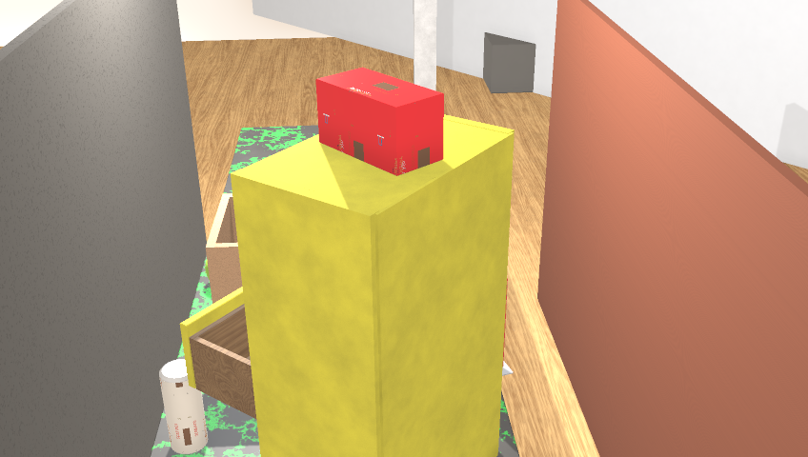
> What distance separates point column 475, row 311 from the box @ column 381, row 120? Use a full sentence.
Between point column 475, row 311 and the box @ column 381, row 120, the distance is 29.0 centimetres.
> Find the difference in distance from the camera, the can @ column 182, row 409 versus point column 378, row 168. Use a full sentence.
Depth-wise, the can @ column 182, row 409 exceeds point column 378, row 168 by 28.0 centimetres.
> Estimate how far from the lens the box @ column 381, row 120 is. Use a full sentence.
Relative to the camera, the box @ column 381, row 120 sits at a depth of 90.5 centimetres.
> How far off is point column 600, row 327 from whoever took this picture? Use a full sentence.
From where the picture was taken, point column 600, row 327 is about 208.7 centimetres away.
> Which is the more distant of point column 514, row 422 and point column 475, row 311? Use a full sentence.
Looking at point column 514, row 422 and point column 475, row 311, the one further back is point column 514, row 422.
